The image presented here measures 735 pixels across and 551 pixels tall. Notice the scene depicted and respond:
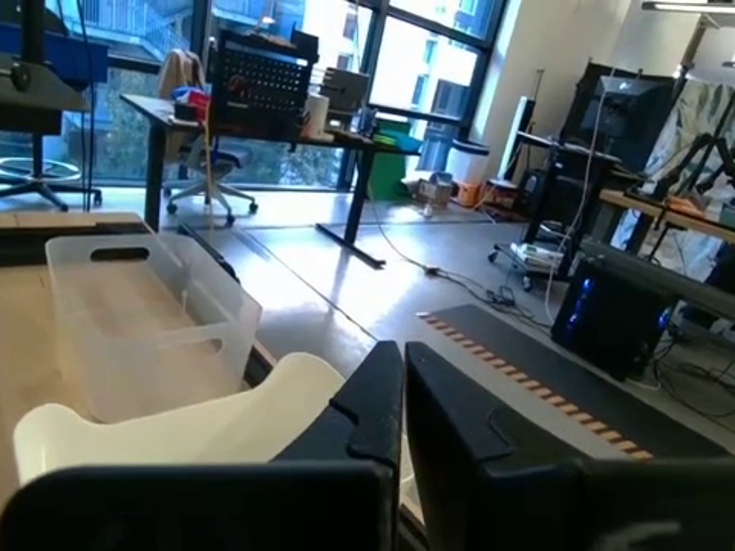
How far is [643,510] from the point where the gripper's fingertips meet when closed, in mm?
74

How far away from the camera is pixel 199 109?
230.7 centimetres

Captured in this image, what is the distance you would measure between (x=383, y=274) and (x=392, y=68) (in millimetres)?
2367

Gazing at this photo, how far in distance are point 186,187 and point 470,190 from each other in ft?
9.972

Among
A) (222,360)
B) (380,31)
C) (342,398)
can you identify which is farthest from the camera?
(380,31)

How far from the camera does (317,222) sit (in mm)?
3729

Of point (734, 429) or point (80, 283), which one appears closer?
point (80, 283)

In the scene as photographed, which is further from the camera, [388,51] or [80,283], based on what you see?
[388,51]

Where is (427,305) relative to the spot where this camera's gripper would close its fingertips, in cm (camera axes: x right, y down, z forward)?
(33.6, 15.2, 274.7)

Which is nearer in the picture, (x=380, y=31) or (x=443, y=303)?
(x=443, y=303)

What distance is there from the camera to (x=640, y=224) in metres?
3.201

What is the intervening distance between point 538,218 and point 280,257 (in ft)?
7.139

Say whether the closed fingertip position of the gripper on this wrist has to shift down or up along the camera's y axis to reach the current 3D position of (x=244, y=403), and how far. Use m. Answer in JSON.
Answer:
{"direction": "down", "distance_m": 0.074}

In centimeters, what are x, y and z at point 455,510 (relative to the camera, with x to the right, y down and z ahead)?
(1.3, 3.4, 7.1)

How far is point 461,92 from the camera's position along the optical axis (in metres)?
5.094

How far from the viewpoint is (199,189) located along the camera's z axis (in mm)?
3276

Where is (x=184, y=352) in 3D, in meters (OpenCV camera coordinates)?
(-0.142, 0.060, 0.384)

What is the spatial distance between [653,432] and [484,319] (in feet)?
3.296

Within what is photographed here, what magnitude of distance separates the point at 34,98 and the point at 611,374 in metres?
2.644

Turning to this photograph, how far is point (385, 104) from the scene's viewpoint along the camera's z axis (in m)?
4.676

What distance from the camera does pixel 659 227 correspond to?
2.952 metres

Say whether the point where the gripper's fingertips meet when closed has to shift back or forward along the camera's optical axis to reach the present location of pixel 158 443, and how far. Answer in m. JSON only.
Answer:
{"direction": "forward", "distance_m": 0.213}

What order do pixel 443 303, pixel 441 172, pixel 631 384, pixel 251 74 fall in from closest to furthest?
pixel 251 74 < pixel 631 384 < pixel 443 303 < pixel 441 172

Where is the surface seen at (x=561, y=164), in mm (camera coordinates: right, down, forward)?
(1423, -817, 3661)

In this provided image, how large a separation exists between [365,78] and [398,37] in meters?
1.934

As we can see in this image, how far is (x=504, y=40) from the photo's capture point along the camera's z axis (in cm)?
478.5

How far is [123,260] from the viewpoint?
0.526 m
